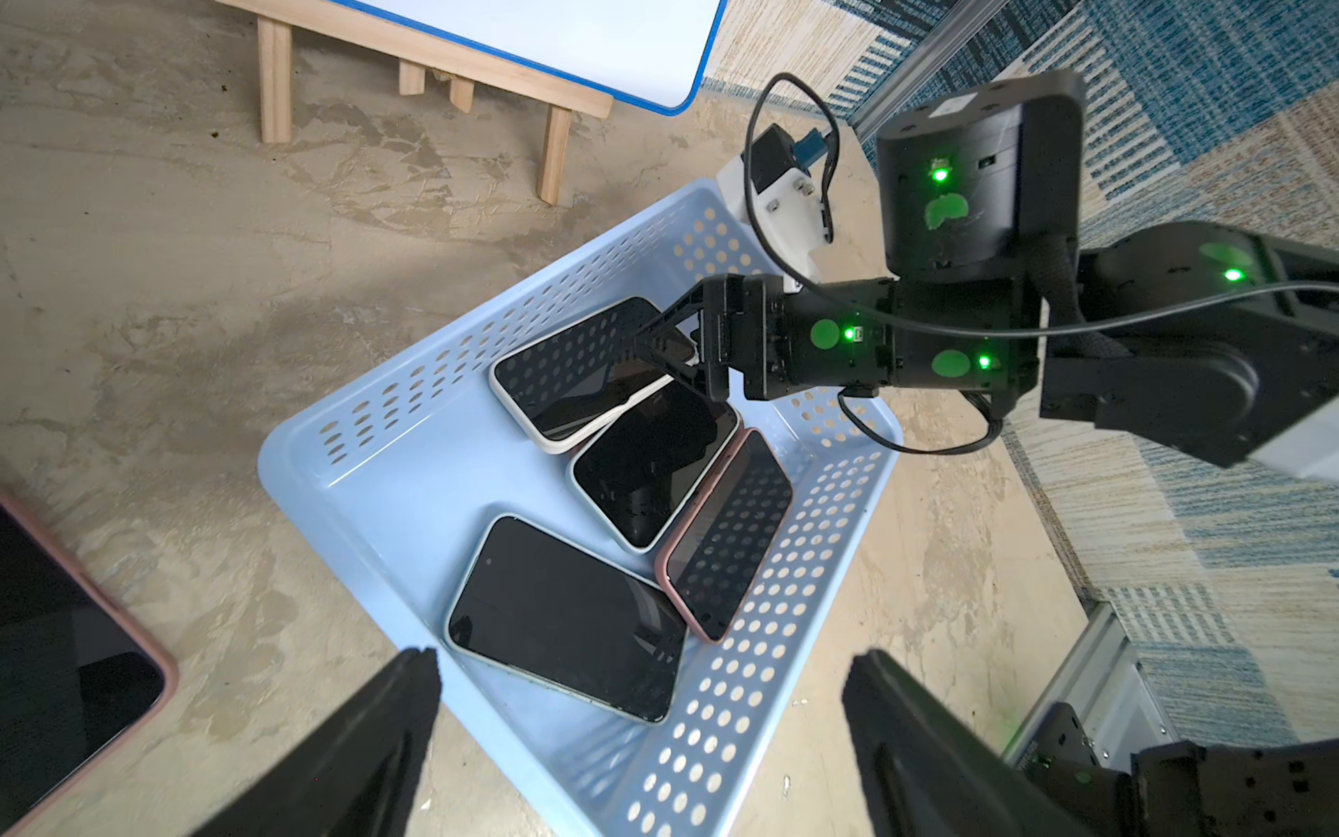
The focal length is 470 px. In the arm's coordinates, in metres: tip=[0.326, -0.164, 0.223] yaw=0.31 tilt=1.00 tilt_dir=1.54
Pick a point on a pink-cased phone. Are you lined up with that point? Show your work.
Pink-cased phone: pixel (141, 640)
Where the gripper would land if lowered straight down: (481, 657)
Error right in the picture ≈ -0.138 m
Error up in the picture ≈ 0.006 m
Picture right, in the arm's axes = (cos(yaw), sin(yaw)) = (cos(0.31), sin(0.31)) = (0.952, 0.305)
Picture up, in the arm's axes = (-sin(yaw), cos(yaw)) = (-0.305, 0.952)
Move = error right * picture right + error up * picture up = -0.138 * (0.952, 0.305) + 0.006 * (-0.305, 0.952) = (-0.133, -0.036) m
Goal = tip + move = (0.326, -0.164) + (-0.133, -0.036) = (0.193, -0.200) m
Length of the move = sqrt((-0.133)^2 + (-0.036)^2) = 0.138 m
Lined up (within 0.02 m)? 0.138 >= 0.02, so no
